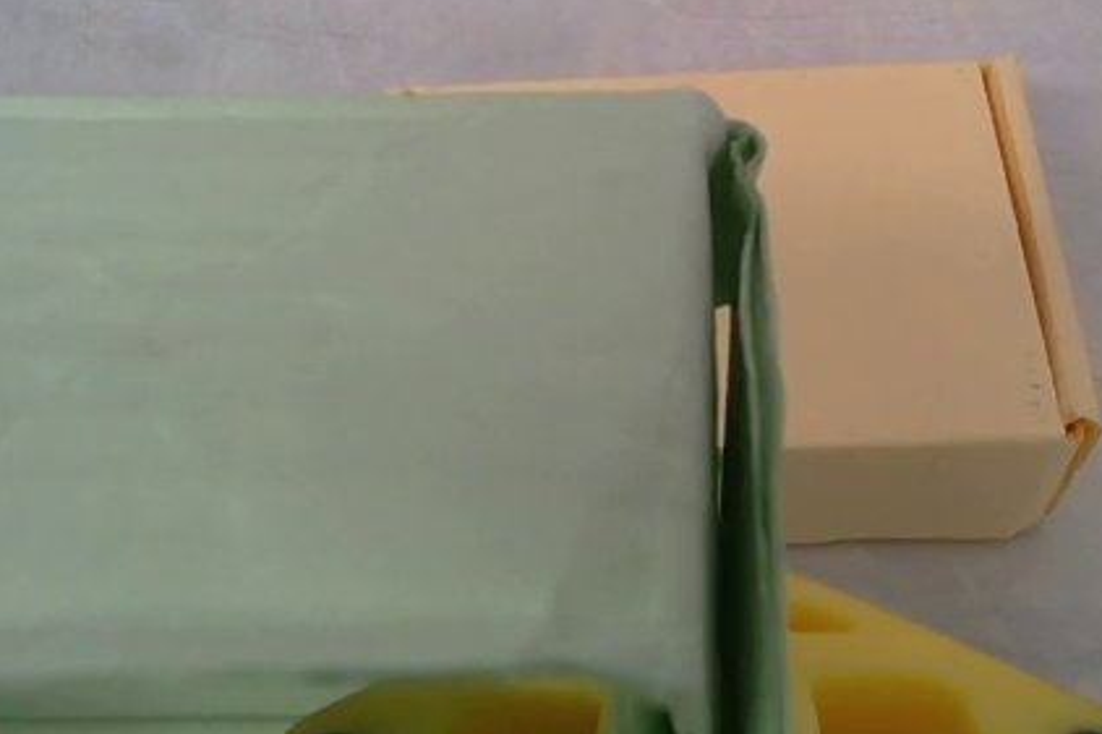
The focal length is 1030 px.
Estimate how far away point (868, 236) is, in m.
0.216
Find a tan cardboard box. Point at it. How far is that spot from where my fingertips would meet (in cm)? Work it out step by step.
Where the fingertips would meet: pixel (706, 625), depth ≈ 9.3 cm
Tan cardboard box: pixel (944, 398), depth ≈ 19.1 cm
Forward = object depth − fingertip depth = 19.1 − 9.3 = 9.8 cm
Right of the fingertips ≈ 4.6 cm
Down from the fingertips ≈ -0.5 cm
Total distance = √(forward² + right² + down²) = √(9.8² + 4.6² + (-0.5)²) = 10.8 cm
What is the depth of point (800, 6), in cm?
32.4
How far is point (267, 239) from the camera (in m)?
0.081
